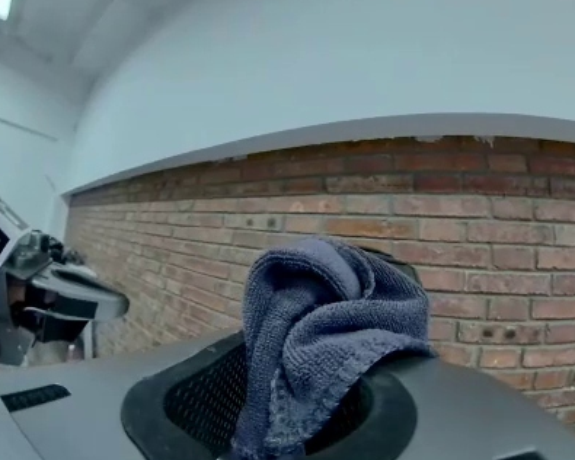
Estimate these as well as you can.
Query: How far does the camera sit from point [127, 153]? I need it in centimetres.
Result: 96.7 cm
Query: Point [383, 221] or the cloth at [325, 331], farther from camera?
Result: point [383, 221]
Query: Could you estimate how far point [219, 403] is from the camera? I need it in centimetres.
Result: 7.7 cm
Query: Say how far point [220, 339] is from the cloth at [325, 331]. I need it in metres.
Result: 0.046 m
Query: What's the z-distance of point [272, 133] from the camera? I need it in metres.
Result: 0.558 m
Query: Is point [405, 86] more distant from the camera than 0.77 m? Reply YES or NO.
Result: NO
